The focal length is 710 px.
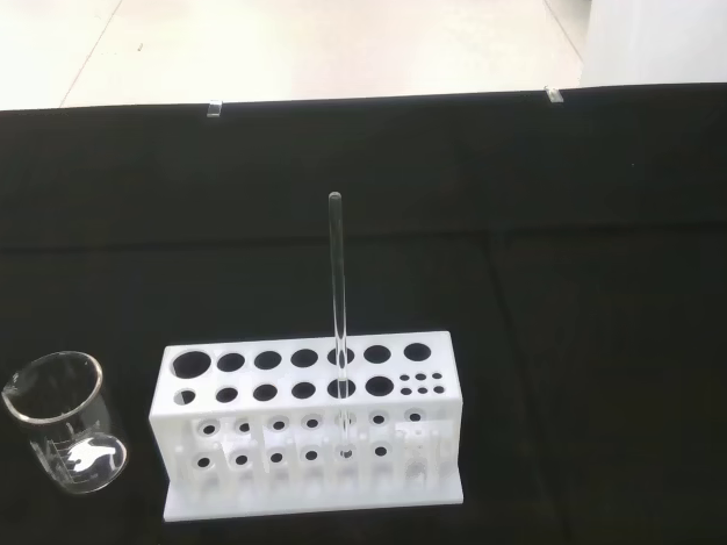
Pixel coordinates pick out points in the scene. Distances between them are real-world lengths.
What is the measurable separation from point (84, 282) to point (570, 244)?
1.743ft

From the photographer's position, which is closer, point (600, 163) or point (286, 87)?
point (600, 163)

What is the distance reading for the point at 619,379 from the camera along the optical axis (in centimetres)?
64.5

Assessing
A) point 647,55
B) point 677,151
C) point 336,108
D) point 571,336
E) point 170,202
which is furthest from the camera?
point 647,55

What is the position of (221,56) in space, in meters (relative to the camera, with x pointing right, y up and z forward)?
(-0.565, 0.861, 2.847)

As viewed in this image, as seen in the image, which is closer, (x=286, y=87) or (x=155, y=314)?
(x=155, y=314)

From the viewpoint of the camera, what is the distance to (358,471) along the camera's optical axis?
1.785ft

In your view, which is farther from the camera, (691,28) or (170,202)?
(691,28)

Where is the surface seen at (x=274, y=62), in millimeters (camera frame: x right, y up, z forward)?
(-348, 825, 2799)

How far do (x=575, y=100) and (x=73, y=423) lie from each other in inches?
32.88

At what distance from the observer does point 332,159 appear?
3.093ft

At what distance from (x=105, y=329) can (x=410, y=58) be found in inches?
90.97

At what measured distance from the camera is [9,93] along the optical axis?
2633 mm

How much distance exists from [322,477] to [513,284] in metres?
0.304

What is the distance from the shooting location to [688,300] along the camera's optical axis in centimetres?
72.2

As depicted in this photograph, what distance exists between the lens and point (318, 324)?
0.706 meters

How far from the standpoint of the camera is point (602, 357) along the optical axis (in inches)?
26.22

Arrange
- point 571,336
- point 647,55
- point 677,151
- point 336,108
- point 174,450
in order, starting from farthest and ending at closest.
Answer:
1. point 647,55
2. point 336,108
3. point 677,151
4. point 571,336
5. point 174,450

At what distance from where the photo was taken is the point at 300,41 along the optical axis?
115.94 inches

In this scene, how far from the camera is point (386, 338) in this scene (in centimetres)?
56.4

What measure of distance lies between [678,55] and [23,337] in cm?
125.2

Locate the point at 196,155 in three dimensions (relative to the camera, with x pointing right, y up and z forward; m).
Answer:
(-0.223, 0.158, 0.957)

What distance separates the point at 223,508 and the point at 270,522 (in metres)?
0.038
